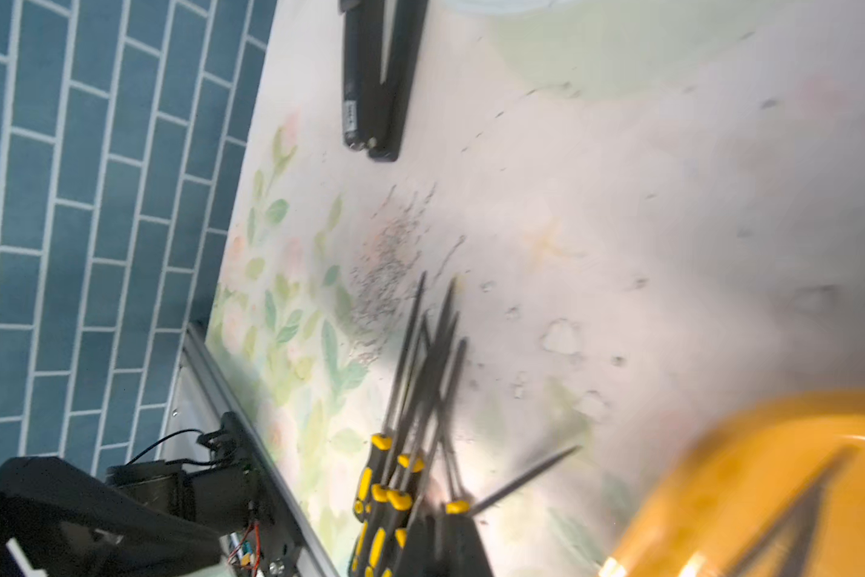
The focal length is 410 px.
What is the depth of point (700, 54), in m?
0.177
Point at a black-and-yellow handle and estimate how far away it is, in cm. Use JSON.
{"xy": [380, 441], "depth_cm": 29.2}
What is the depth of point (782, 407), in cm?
15.1
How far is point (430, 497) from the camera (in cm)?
26.6
